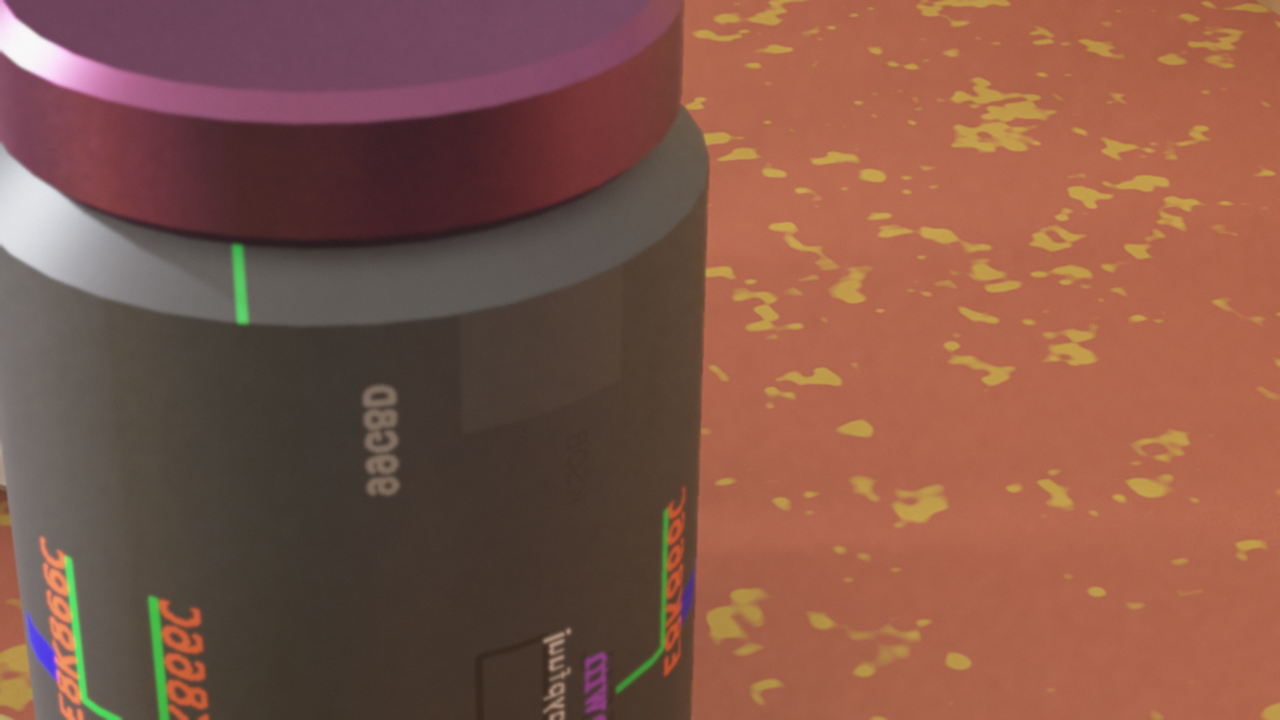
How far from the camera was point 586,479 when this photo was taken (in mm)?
239

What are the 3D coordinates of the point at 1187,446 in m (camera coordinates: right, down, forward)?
(0.095, 0.015, 0.438)

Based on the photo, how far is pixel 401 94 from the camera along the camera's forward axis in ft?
0.708

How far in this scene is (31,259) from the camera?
0.230 m

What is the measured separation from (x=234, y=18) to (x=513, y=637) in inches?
2.53

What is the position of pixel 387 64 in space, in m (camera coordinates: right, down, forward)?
(-0.022, -0.026, 0.220)

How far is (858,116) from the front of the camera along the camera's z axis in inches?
22.09

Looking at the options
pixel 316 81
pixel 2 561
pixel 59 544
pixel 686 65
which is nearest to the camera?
pixel 316 81

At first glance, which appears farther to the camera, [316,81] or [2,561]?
[2,561]

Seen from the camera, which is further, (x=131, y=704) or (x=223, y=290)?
(x=131, y=704)

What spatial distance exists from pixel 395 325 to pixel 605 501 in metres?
0.033

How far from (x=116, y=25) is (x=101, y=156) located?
0.014 meters

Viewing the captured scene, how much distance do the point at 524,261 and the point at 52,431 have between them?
49mm

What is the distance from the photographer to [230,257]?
222 millimetres

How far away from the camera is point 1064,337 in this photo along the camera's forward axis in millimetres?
472

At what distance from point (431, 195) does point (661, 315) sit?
0.031m

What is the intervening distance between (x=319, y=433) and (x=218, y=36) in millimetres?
37

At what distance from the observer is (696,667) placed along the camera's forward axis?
379 mm

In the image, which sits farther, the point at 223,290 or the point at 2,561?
the point at 2,561

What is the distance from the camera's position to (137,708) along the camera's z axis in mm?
247

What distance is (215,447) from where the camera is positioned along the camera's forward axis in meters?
0.227

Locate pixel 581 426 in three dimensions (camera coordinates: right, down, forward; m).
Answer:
(-0.005, 0.006, 0.236)

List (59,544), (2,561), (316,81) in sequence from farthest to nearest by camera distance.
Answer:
(2,561) > (59,544) > (316,81)
